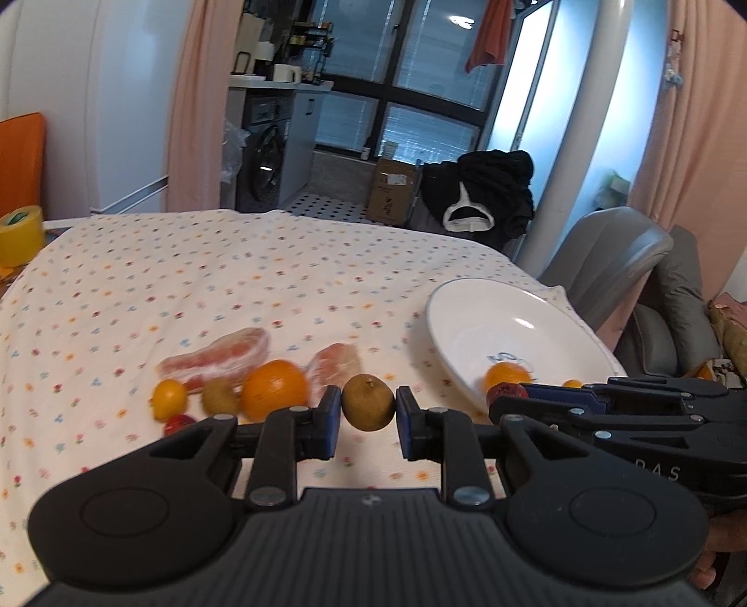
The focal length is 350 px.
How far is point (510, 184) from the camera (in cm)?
111.3
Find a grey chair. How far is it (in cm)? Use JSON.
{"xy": [607, 252], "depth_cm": 96.7}
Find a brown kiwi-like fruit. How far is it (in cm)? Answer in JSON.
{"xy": [368, 409], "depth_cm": 13.5}
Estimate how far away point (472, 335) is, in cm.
33.4
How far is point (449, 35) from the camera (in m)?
2.005
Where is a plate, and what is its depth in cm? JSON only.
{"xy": [467, 327], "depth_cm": 33.6}
